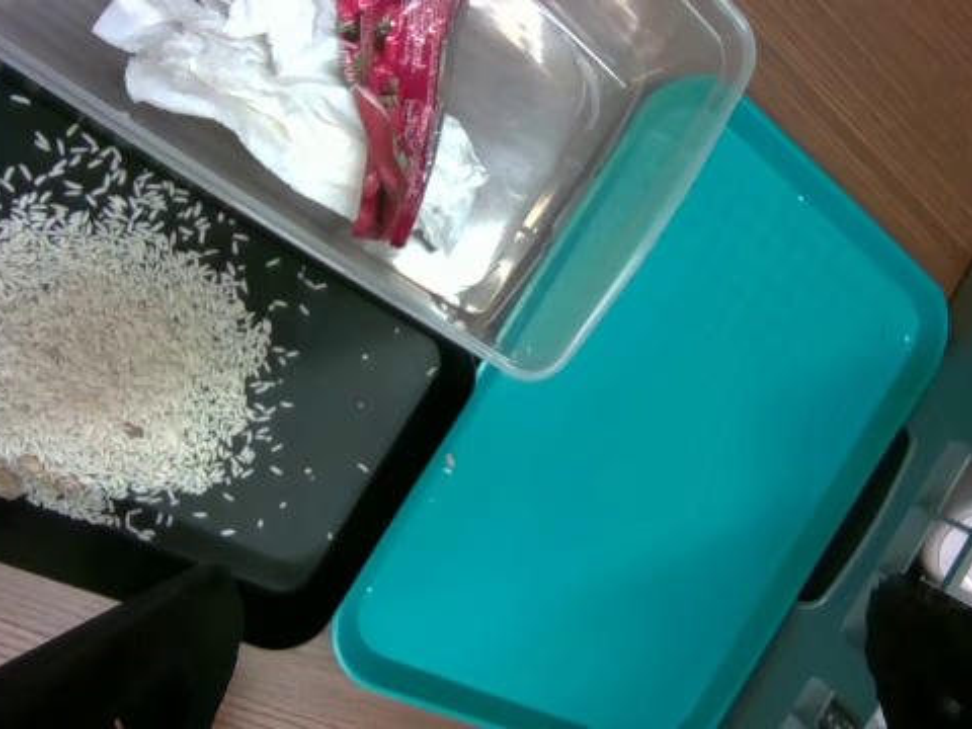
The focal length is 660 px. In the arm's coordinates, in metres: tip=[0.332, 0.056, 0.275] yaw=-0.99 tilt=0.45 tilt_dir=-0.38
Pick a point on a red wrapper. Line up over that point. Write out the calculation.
Red wrapper: pixel (389, 29)
Going straight down, the gripper lands at: (363, 328)
Error right in the picture ≈ 0.013 m
Error up in the picture ≈ 0.138 m
Picture right, in the arm's axes = (cos(yaw), sin(yaw)) = (cos(-0.99), sin(-0.99)) = (0.549, -0.836)
Picture up, in the arm's axes = (-sin(yaw), cos(yaw)) = (0.836, 0.549)
Move = error right × picture right + error up × picture up = 0.013 × (0.549, -0.836) + 0.138 × (0.836, 0.549) = (0.123, 0.065) m
Target = tip + move = (0.332, 0.056) + (0.123, 0.065) = (0.455, 0.121) m
Length of the move = √(0.123² + 0.065²) = 0.139 m
Lined up before moving (within 0.02 m)? 0.139 ≥ 0.02, so no
